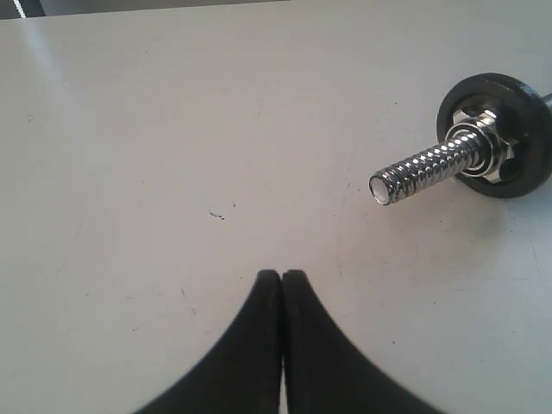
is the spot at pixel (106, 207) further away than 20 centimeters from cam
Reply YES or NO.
YES.

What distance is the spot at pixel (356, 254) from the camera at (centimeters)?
29.1 centimeters.

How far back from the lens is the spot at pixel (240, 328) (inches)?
3.4 inches.

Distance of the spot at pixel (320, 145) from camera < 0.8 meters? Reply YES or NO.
YES.

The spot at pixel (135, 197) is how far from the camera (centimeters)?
34.3 centimeters.

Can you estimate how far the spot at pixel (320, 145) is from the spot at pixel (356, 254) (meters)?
0.128 meters.

